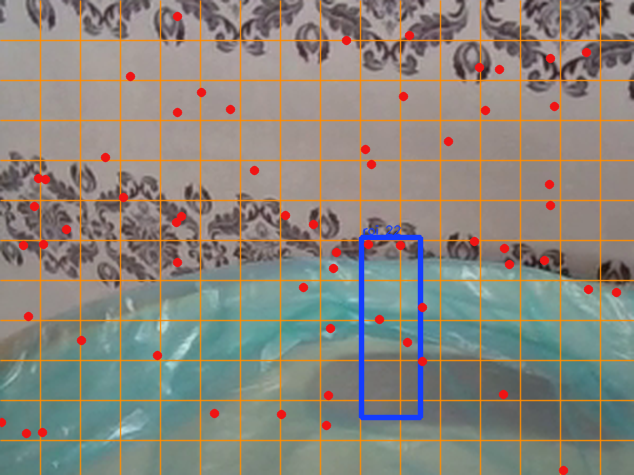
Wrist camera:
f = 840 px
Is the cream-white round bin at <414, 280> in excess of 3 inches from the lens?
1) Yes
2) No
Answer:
1)
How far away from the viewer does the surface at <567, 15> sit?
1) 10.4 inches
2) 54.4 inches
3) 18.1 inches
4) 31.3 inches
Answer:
1)
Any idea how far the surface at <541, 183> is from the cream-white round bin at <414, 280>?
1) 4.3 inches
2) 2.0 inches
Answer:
1)
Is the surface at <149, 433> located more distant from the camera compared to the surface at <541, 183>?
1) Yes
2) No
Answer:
2)
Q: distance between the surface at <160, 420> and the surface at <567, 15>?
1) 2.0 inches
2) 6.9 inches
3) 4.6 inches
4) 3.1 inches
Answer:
2)
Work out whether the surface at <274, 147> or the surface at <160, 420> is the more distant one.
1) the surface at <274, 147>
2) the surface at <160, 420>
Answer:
1)
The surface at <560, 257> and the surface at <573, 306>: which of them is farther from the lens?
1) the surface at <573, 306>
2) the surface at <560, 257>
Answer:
2)
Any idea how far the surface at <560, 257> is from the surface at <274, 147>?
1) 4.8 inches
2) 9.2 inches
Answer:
1)
